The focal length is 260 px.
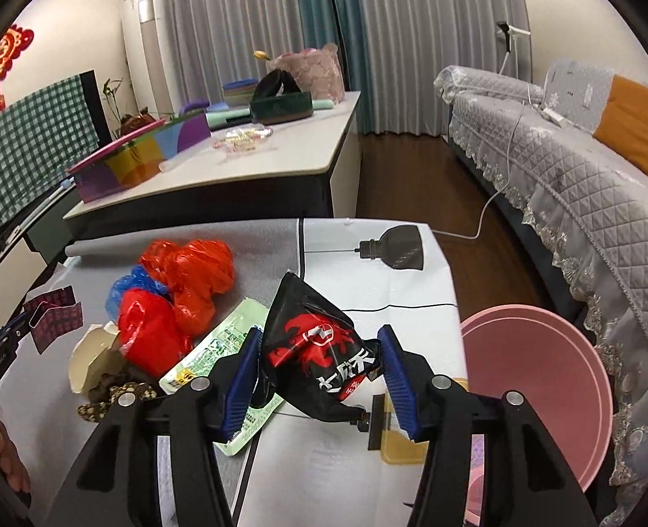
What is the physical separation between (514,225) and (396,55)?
5.222ft

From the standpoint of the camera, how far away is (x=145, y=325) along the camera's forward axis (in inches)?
6.87

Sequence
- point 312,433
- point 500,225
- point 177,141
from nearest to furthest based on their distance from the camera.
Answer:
point 312,433, point 177,141, point 500,225

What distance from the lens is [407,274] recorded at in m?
0.237

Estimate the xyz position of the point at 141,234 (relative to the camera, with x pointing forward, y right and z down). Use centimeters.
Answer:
(30.4, -25.7, -4.3)

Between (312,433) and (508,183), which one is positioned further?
(508,183)

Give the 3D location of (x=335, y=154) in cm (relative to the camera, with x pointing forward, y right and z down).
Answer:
(29.3, 1.4, -12.9)

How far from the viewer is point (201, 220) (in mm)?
303

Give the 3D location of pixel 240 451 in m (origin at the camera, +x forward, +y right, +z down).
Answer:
(0.143, -0.059, 0.132)

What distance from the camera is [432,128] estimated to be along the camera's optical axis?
1.765 metres

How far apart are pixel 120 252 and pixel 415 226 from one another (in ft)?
1.389

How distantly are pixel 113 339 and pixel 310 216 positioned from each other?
233mm

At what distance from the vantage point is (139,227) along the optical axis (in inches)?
13.01

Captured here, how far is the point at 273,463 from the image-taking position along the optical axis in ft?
0.446

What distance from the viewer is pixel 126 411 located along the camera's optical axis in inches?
1.98

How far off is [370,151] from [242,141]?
1388 mm

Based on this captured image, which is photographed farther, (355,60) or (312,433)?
(355,60)

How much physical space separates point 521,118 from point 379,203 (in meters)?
0.660

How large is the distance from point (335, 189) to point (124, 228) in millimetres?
346

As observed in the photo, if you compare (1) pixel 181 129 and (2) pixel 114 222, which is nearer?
(2) pixel 114 222

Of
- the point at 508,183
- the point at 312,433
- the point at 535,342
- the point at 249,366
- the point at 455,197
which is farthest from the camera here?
the point at 455,197

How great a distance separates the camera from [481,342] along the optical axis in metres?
0.263

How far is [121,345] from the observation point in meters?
0.161
